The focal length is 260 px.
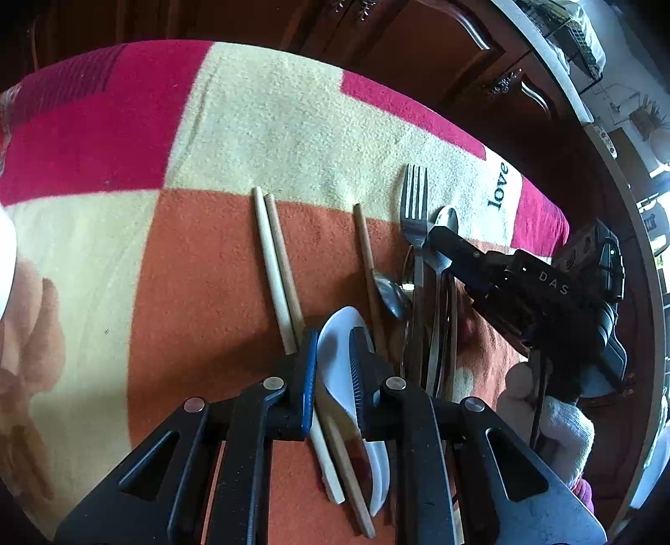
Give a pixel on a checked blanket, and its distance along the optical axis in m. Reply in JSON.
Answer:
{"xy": [210, 273], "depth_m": 0.126}

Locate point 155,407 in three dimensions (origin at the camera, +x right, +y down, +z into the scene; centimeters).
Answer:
(-8.8, 6.7, 9.4)

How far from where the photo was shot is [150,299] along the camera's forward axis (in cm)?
10.9

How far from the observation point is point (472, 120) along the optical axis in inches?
22.25

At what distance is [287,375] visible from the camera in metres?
0.081

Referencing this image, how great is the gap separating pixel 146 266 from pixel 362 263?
0.130 metres

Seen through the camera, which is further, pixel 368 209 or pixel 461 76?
pixel 461 76

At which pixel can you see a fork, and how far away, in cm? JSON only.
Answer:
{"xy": [415, 210], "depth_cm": 19.0}

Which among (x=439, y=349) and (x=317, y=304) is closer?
(x=317, y=304)

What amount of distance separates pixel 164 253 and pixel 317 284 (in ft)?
0.293

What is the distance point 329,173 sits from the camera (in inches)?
6.43

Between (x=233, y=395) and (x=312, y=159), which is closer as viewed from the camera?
(x=233, y=395)

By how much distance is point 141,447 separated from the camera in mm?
41

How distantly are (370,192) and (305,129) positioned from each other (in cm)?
6.5

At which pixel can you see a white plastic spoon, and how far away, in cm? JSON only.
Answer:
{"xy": [339, 336], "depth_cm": 13.7}

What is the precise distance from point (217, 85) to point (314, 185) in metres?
0.095

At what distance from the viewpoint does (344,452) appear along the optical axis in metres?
0.123

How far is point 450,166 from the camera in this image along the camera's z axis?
19.6 centimetres

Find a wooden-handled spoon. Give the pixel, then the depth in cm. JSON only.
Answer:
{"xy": [377, 277], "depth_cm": 16.0}

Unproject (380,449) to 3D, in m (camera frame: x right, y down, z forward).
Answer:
(0.030, 0.107, 0.129)

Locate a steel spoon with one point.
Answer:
[446,222]

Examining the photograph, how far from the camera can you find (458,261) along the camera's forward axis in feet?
0.534
